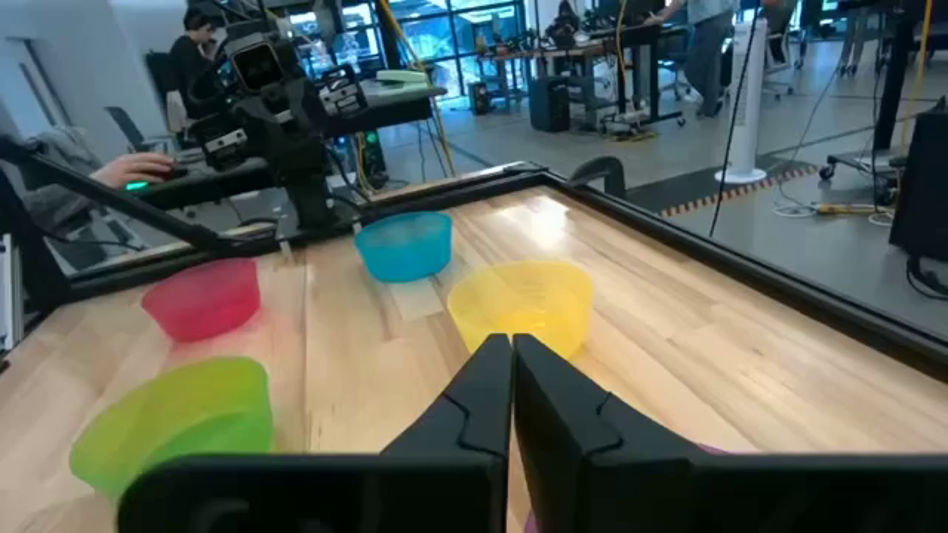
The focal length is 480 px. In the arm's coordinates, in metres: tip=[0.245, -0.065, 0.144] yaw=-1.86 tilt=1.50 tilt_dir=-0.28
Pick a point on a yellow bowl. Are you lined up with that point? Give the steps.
Yellow bowl: at (528, 296)
Where the gripper would land if it went straight down: below the picture
Offset right in the picture: about 0.023 m
Offset up in the picture: about 0.305 m
Picture right, in the arm's axes = (cos(yaw), sin(yaw)) = (cos(-1.86), sin(-1.86)) = (-0.285, -0.958)
Picture up, in the arm's axes = (-sin(yaw), cos(yaw)) = (0.958, -0.285)
Move = offset right * picture right + offset up * picture up = 0.023 * (-0.285, -0.958) + 0.305 * (0.958, -0.285) = (0.286, -0.109) m
Goal = tip + move = (0.245, -0.065) + (0.286, -0.109) = (0.531, -0.174) m
Length of the move = sqrt(0.286^2 + (-0.109)^2) = 0.306 m
Lined up (within 0.02 m)? 0.306 >= 0.02, so no
